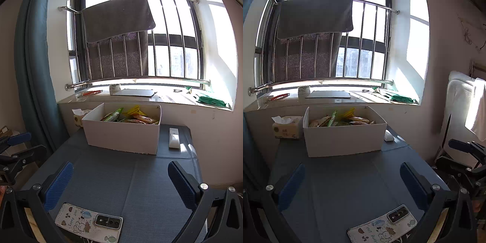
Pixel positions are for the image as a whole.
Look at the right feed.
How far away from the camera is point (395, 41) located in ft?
3.073

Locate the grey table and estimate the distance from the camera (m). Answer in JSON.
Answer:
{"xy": [348, 187], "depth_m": 0.281}

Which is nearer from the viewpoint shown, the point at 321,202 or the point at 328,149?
the point at 321,202

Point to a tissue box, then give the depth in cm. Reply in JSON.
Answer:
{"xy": [287, 127], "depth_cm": 40.0}

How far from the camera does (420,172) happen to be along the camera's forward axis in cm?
35.8

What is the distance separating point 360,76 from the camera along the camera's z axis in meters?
1.001

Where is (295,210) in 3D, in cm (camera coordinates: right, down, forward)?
(-16.2, 21.5, 17.7)

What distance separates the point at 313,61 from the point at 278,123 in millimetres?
664

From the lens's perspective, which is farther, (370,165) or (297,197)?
(370,165)

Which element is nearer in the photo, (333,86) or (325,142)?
(325,142)

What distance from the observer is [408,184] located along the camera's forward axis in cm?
9.0

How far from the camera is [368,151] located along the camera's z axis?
43.3 cm

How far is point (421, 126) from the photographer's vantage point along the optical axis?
35.31 inches

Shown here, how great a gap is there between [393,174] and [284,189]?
0.347 metres

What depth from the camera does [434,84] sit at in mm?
757

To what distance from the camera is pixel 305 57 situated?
2.487ft

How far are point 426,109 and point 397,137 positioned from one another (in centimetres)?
46.7

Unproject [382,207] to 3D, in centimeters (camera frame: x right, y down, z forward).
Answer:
(5.2, 21.7, 23.3)

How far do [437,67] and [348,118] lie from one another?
0.786 m
